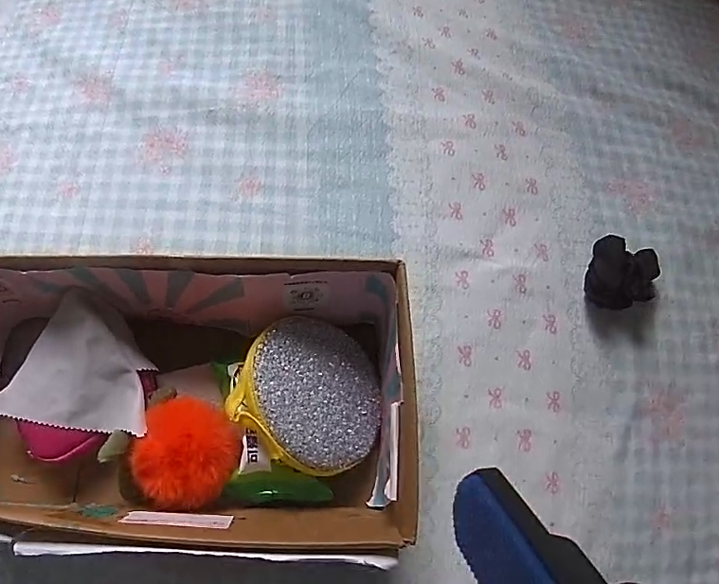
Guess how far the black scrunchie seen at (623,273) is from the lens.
About 17 in
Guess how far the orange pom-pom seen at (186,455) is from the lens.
About 13 in
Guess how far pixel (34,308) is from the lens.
About 16 in
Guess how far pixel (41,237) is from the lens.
About 18 in
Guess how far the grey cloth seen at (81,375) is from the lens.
About 14 in
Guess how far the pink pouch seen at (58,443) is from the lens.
About 14 in
